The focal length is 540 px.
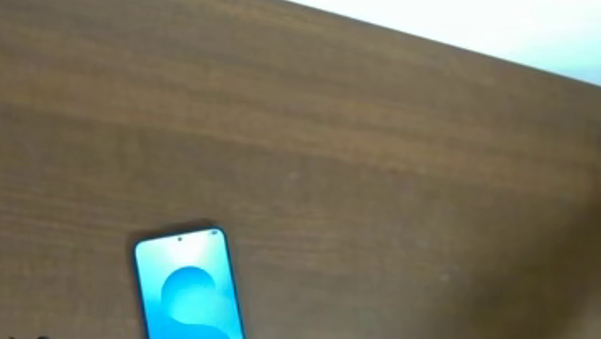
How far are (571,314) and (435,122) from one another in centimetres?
26.1

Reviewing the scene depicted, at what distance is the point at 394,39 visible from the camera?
567 millimetres

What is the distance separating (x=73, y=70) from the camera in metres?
0.44

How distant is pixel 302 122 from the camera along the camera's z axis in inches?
20.04

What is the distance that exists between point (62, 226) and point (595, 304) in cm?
55.6

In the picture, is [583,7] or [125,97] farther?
[583,7]

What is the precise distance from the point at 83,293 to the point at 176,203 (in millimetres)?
100

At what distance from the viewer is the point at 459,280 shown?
0.53m

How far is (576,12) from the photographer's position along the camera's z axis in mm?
515

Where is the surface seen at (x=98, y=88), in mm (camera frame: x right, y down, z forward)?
(-166, -66, 449)

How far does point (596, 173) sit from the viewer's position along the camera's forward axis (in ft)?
2.09

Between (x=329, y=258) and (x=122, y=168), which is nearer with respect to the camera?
(x=122, y=168)

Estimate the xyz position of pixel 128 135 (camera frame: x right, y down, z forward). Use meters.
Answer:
(-0.142, -0.028, 0.449)

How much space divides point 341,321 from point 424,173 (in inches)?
6.80

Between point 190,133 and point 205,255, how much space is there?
10.5 cm

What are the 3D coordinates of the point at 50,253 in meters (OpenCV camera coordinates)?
(-0.190, 0.064, 0.409)

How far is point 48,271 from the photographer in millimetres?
406

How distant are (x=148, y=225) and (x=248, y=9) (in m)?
0.22

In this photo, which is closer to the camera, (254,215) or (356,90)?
(254,215)

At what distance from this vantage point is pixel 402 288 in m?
0.51

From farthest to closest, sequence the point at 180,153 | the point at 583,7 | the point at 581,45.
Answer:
the point at 581,45, the point at 583,7, the point at 180,153

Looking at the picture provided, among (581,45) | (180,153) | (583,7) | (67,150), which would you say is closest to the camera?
(67,150)

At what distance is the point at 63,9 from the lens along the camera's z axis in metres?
0.45
